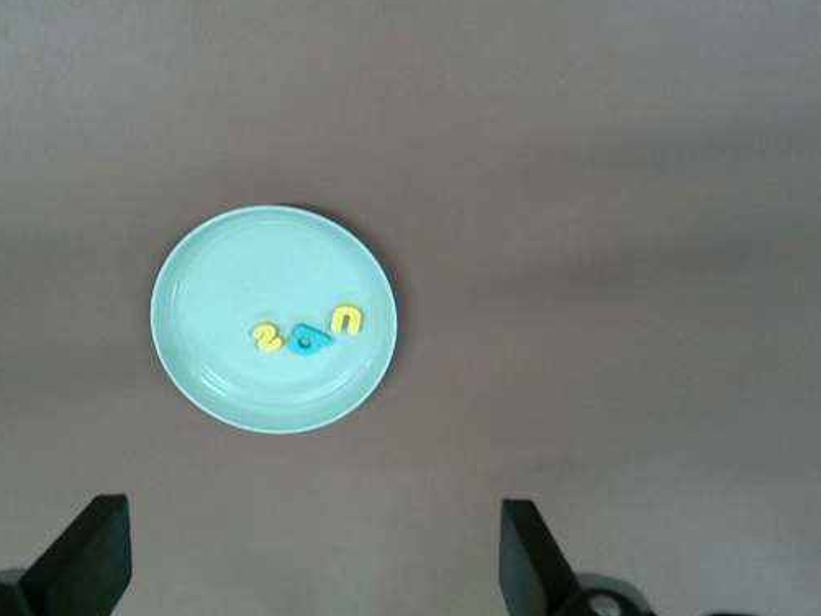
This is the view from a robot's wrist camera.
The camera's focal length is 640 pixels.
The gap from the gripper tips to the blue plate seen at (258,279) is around 37.1cm.
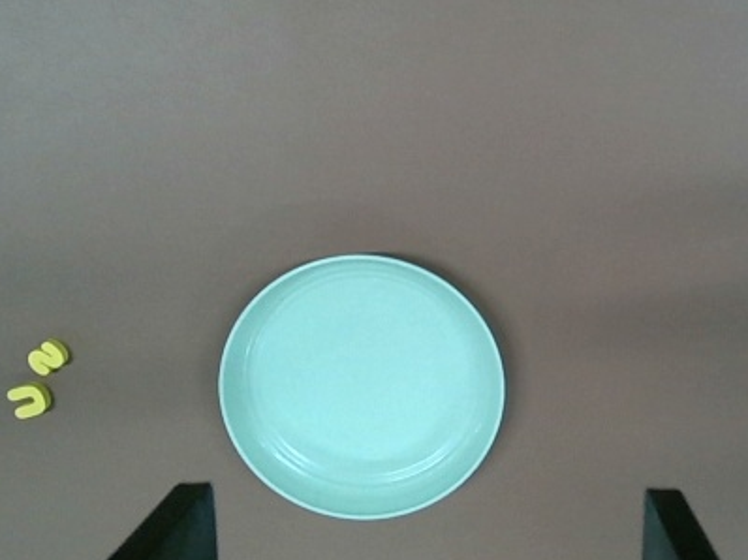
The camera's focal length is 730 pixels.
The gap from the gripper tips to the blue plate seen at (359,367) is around 37.4cm.
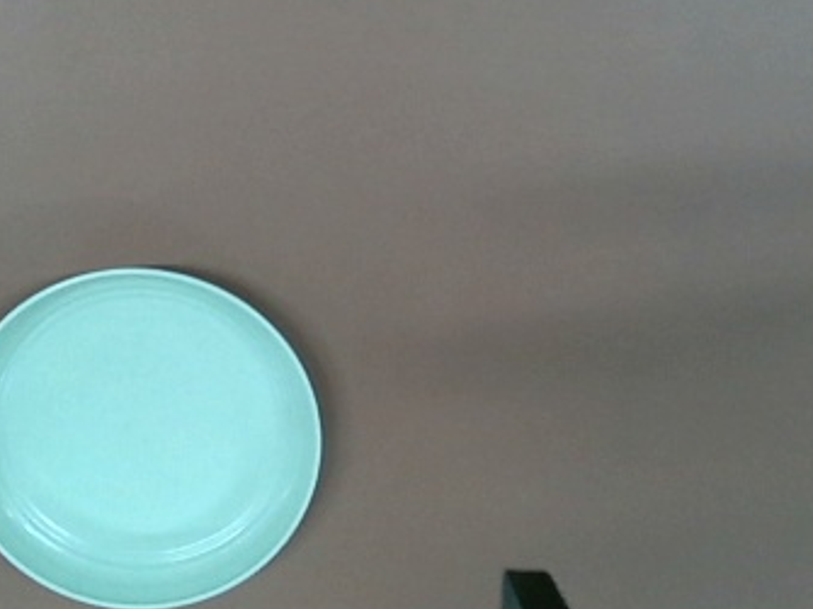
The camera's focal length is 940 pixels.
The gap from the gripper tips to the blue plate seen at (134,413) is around 37.4cm.
